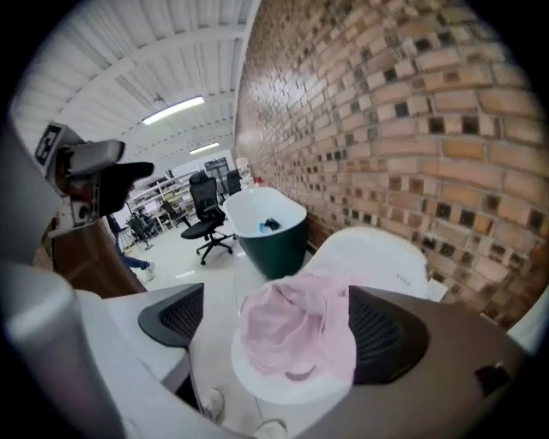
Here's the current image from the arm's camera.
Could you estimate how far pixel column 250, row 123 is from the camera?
About 169.7 cm from the camera.
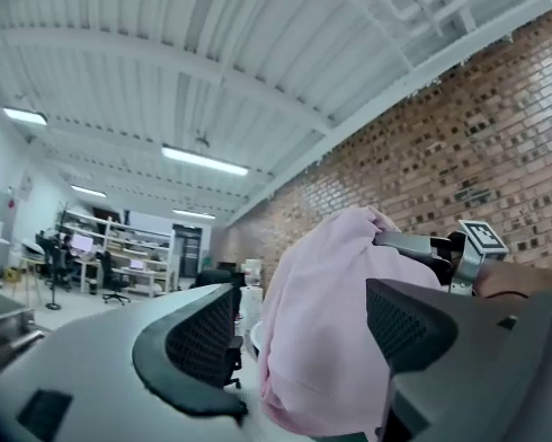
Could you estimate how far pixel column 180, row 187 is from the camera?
About 390.5 cm from the camera.
